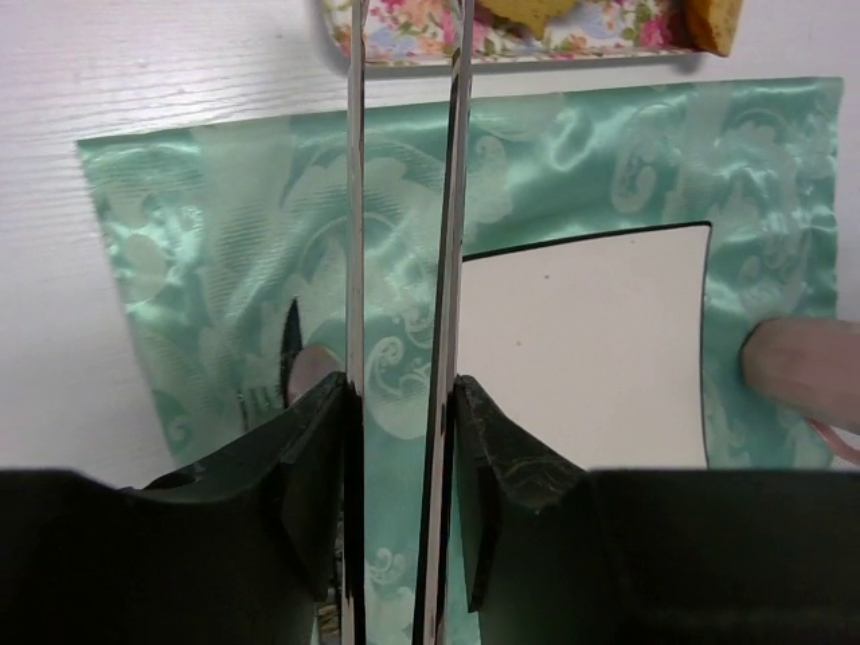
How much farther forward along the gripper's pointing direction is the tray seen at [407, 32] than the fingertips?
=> Around 235 millimeters forward.
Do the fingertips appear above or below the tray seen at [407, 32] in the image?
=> The fingertips appear below the tray seen at [407, 32] in the image.
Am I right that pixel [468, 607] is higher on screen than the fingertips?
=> No.
